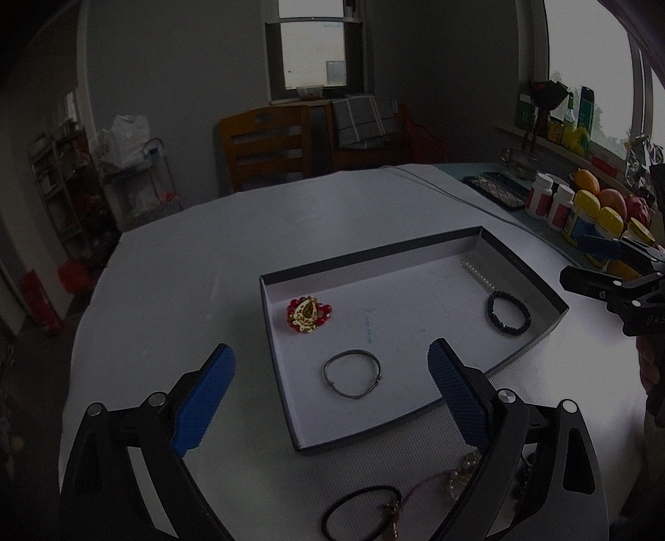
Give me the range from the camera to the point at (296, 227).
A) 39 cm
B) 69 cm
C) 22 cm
A) 39 cm
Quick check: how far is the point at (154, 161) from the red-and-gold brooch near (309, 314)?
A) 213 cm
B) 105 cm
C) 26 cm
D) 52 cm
B) 105 cm
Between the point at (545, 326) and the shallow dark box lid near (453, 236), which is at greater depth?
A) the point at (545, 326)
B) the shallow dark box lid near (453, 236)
B) the shallow dark box lid near (453, 236)
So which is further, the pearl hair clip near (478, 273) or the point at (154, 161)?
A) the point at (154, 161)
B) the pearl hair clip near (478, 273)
A) the point at (154, 161)
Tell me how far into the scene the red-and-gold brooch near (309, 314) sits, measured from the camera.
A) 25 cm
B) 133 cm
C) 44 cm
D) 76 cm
A) 25 cm
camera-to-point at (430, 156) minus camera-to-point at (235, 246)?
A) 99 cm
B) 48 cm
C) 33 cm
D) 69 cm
D) 69 cm
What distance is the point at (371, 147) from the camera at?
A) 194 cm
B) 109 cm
B) 109 cm
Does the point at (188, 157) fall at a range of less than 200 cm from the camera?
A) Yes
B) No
A) Yes
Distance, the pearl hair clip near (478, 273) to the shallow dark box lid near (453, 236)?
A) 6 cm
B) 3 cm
A) 6 cm
